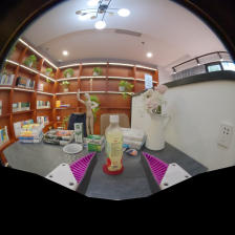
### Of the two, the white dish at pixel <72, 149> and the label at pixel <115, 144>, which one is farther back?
white dish

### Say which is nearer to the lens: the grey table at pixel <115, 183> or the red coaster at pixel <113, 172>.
grey table

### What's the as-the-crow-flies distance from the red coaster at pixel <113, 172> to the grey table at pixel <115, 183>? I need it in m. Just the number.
0.056

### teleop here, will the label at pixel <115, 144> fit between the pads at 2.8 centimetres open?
no

